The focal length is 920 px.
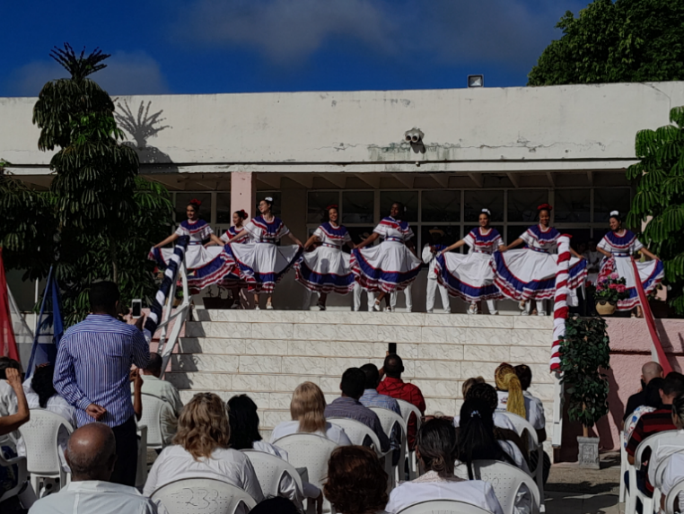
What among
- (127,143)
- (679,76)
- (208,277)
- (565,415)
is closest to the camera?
(565,415)

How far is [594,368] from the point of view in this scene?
30.5ft

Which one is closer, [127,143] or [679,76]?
[127,143]

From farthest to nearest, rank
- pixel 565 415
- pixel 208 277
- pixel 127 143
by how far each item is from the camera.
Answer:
pixel 127 143
pixel 208 277
pixel 565 415

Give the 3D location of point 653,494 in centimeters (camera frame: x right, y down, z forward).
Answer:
(175, 133, 515)

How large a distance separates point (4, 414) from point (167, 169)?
36.1 feet

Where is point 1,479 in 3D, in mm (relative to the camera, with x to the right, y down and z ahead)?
(-1539, 1006, 4156)

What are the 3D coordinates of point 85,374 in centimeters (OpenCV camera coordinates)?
(-136, 62, 488)

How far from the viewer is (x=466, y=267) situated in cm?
1268

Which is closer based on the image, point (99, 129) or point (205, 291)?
point (99, 129)

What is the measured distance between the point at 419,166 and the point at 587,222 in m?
3.68

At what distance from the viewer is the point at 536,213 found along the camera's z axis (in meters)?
16.8

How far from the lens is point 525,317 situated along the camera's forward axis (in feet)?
37.0

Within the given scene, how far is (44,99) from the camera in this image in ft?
47.2

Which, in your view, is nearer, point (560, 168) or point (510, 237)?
point (560, 168)

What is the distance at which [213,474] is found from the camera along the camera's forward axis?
3.79m

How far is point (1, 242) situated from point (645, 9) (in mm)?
19313

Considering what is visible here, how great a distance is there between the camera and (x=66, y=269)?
47.4 ft

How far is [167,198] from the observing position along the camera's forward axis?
15.5 metres

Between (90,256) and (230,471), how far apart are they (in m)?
11.4

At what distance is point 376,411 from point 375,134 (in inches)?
373

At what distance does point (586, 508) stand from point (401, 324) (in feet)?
15.4

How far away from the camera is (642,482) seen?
5.52m
